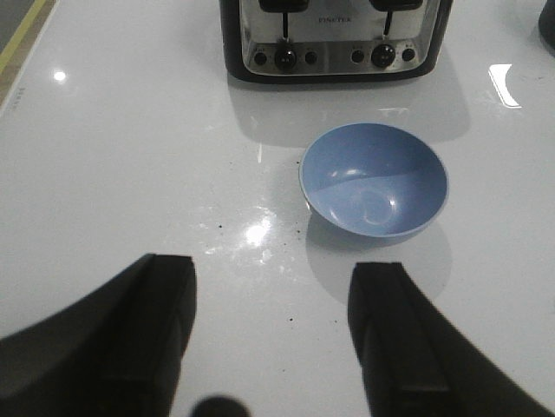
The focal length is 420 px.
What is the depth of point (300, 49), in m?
0.504
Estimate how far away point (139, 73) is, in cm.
57.7
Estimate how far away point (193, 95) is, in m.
0.549
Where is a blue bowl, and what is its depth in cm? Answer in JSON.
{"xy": [373, 178], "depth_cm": 45.0}
